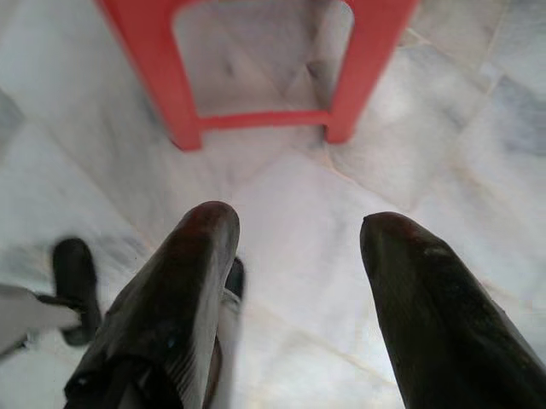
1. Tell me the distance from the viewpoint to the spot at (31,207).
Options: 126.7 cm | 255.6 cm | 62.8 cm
62.8 cm
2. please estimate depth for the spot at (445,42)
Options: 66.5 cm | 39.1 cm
66.5 cm
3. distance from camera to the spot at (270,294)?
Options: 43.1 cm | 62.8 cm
62.8 cm
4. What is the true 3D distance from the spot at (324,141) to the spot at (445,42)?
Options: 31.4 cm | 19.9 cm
31.4 cm
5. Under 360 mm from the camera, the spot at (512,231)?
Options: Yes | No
No
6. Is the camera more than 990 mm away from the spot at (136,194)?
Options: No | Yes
No
